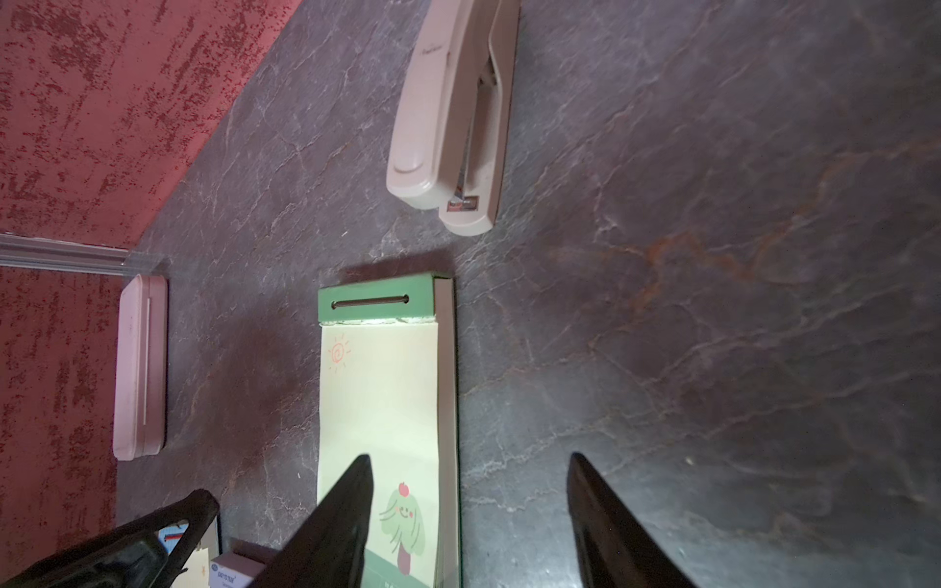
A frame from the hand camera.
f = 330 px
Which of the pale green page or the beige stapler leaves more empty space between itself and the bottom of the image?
the beige stapler
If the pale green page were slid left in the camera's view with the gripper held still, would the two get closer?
no
